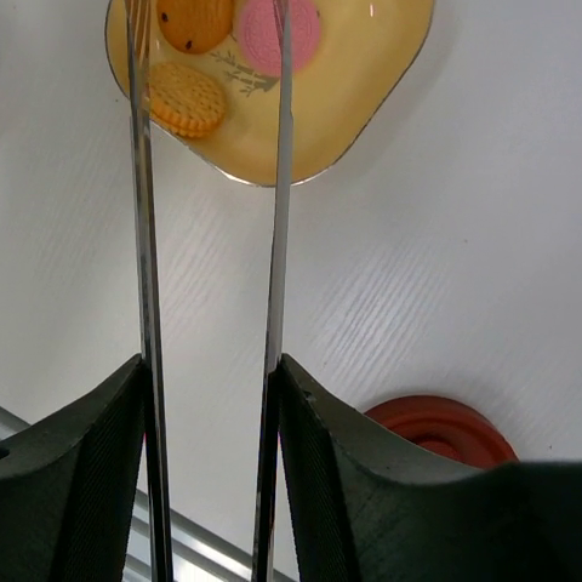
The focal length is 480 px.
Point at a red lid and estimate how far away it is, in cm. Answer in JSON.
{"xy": [435, 423], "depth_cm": 28.5}
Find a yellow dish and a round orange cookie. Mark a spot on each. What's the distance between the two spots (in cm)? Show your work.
Yellow dish: at (371, 41), depth ~ 24.9 cm
Round orange cookie: at (193, 24), depth ~ 25.4 cm
Offset across the image ~ 9.5 cm
Depth offset = 25.4 - 24.9 = 0.5 cm
Straight-line distance = sqrt(offset across the image**2 + depth offset**2) = sqrt(9.5**2 + 0.5**2) = 9.5 cm
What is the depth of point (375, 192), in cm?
27.5
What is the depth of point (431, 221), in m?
0.275
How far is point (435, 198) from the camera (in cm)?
27.2
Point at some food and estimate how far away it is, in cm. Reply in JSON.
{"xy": [255, 29], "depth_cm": 25.1}
